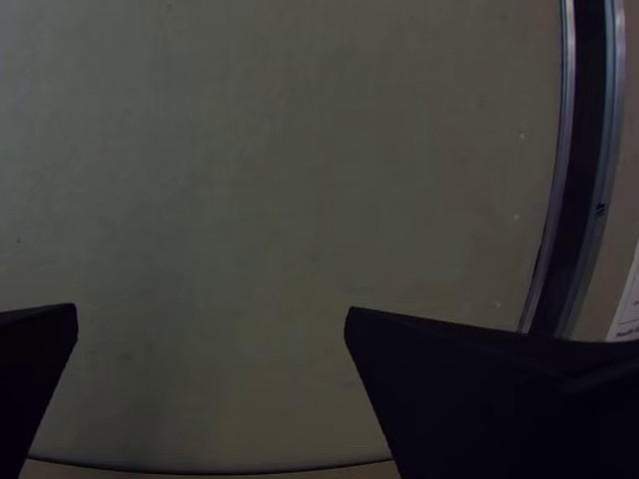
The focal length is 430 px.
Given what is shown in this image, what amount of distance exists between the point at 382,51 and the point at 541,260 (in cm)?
32.1

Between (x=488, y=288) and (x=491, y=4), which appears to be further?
(x=488, y=288)

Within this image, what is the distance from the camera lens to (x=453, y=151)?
41.9 cm

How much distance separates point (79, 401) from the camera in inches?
16.98

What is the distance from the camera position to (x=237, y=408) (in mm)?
473

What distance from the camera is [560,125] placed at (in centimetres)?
43.6

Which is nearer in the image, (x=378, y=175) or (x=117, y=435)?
(x=378, y=175)

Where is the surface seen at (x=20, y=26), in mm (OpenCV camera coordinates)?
(-262, -196, 284)

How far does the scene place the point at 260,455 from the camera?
507mm

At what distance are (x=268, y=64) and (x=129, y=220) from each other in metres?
0.194

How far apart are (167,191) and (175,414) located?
273mm

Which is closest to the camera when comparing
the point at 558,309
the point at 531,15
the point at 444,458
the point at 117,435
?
the point at 444,458

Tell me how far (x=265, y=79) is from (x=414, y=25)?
0.155 m

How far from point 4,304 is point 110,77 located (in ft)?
0.909

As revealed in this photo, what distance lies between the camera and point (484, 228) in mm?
459

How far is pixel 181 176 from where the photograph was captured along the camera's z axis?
37.0 cm

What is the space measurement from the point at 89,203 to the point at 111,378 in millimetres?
209

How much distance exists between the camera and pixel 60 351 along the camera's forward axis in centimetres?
8.6

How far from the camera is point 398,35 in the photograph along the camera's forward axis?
1.203 ft

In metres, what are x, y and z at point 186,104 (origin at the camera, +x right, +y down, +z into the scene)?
(-0.113, -0.119, 0.348)

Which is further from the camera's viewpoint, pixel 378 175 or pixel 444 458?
pixel 378 175

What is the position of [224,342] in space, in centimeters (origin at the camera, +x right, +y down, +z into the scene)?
(-9.8, 11.0, 43.8)

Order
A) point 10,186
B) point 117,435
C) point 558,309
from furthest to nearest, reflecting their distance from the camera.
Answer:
point 558,309 → point 117,435 → point 10,186
